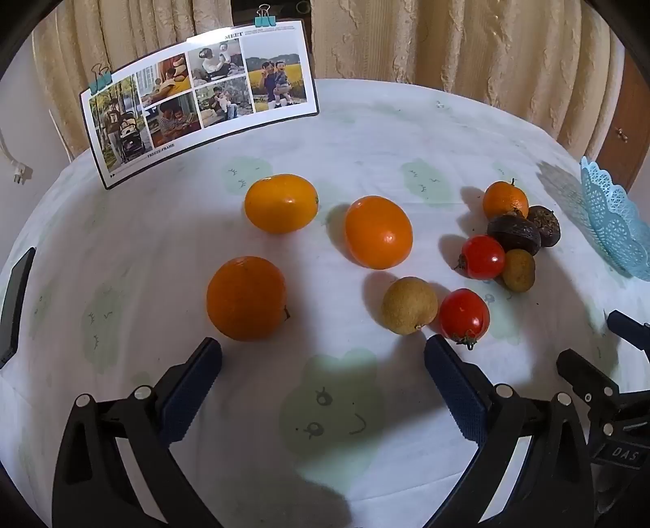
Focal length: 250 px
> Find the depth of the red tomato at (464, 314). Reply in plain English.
The range from the camera to the red tomato at (464, 314) is 3.9 inches.
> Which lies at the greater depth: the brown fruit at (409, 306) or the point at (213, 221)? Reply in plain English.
From the camera's viewpoint, the farther of the brown fruit at (409, 306) and the point at (213, 221) is the point at (213, 221).
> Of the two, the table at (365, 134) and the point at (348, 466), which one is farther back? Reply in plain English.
In this photo, of the table at (365, 134) and the point at (348, 466), the more distant one is the table at (365, 134).
